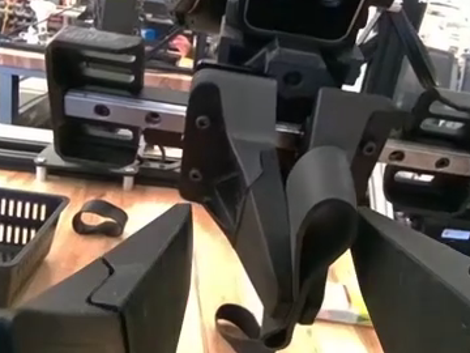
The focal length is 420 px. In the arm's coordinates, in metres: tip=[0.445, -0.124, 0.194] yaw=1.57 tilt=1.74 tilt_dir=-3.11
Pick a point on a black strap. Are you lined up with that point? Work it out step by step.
Black strap: at (98, 207)
Where the gripper would land, going straight down: (268, 253)
Offset right in the image: about -0.125 m
Offset up in the image: about 0.298 m
Image right, in the arm's axes = (cos(yaw), sin(yaw)) = (cos(1.57), sin(1.57)) = (0.001, 1.000)
Image up, in the arm's axes = (-sin(yaw), cos(yaw)) = (-1.000, 0.001)
Move = offset right * image right + offset up * image up = -0.125 * (0.001, 1.000) + 0.298 * (-1.000, 0.001) = (-0.298, -0.125) m
Target = tip + move = (0.445, -0.124) + (-0.298, -0.125) = (0.147, -0.249) m
Length of the move = sqrt((-0.298)^2 + (-0.125)^2) = 0.323 m
Lined up (within 0.02 m)? 0.323 >= 0.02, so no
